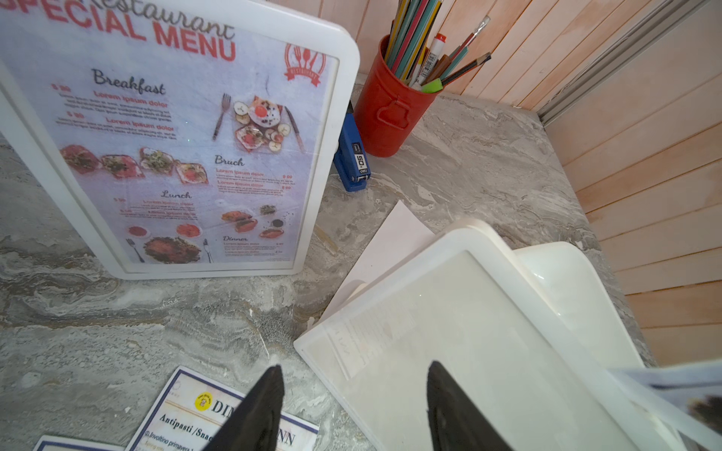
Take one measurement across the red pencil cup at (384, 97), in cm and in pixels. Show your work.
Physical size ≈ 8.1 cm
Opposite edges: (365, 84), (417, 121)
Size in pixels = √((417 - 365)² + (121 - 84)²) = 64 px
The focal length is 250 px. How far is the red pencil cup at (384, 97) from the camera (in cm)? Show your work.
Distance = focal length × physical size / size in pixels = 250 × 8.1 / 64 = 31.6 cm
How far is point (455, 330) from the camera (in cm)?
11.7
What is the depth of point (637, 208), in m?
0.52
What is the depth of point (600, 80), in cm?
55.1
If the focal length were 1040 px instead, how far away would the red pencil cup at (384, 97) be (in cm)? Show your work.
Distance = focal length × physical size / size in pixels = 1040 × 8.1 / 64 = 131.6 cm
